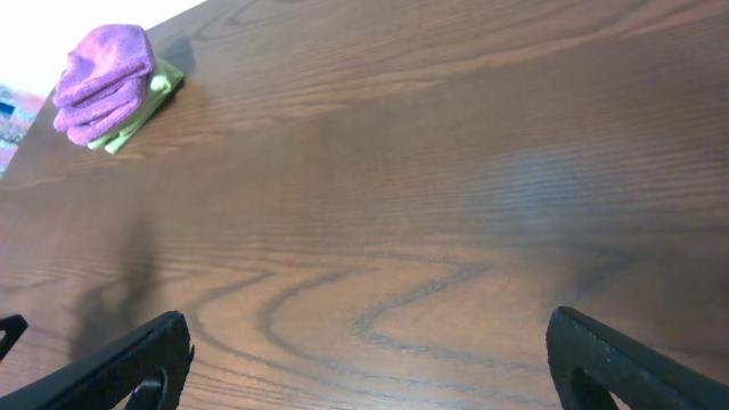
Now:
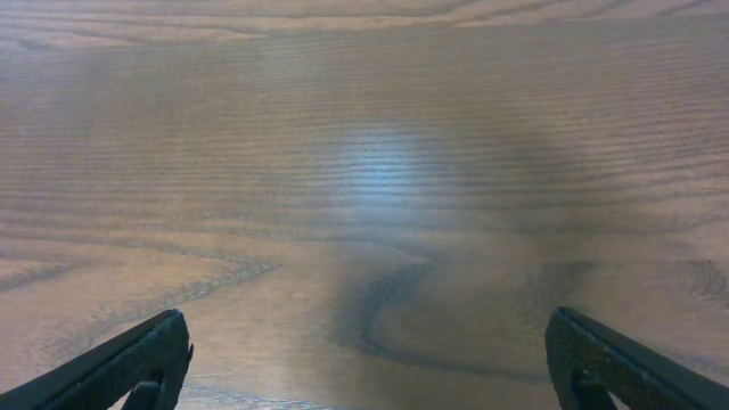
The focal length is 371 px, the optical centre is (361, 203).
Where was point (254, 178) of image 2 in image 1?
[459, 200]
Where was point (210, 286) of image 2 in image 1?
[441, 283]
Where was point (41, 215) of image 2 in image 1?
[318, 238]
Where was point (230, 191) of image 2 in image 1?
[443, 212]
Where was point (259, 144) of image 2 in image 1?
[457, 173]
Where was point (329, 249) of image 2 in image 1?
[530, 253]
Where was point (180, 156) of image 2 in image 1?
[400, 189]
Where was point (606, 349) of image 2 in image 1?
on the gripper
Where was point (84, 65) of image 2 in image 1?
[318, 128]
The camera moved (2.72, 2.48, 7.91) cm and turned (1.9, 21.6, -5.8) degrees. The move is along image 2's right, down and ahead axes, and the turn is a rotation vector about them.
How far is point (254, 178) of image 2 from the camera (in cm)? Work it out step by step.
Match in image 1: (459, 200)
Lens distortion: small
Without the rotation = (459, 200) rotated by (-1.9, -21.6, 5.8) degrees = (316, 215)
Disparity in x = 316 - 254 = 62 px
Pixels from centre = 316 - 361 = -45 px
Depth = (focal length × move right - pixels from centre × move ahead) / disparity = (371 × 2.72 - (-45) × 7.91) / 62 = (1009.12 - (-355.95)) / 62 = 1365.07 / 62 = 22.0 cm
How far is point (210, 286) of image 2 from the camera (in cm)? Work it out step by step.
Match in image 1: (441, 283)
Lens distortion: small
Without the rotation = (441, 283) rotated by (-1.9, -21.6, 5.8) degrees = (290, 296)
Disparity in x = 290 - 210 = 80 px
Pixels from centre = 290 - 361 = -71 px
Depth = (focal length × move right - pixels from centre × move ahead) / disparity = (371 × 2.72 - (-71) × 7.91) / 80 = (1009.12 - (-561.61)) / 80 = 1570.73 / 80 = 19.6 cm
